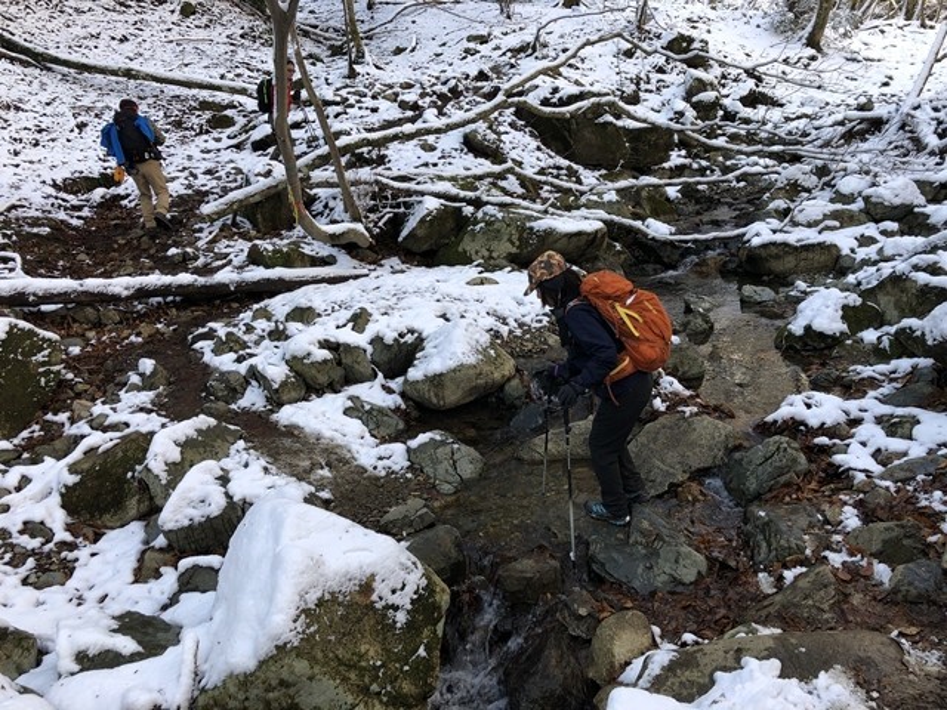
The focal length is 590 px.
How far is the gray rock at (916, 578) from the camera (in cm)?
392.8
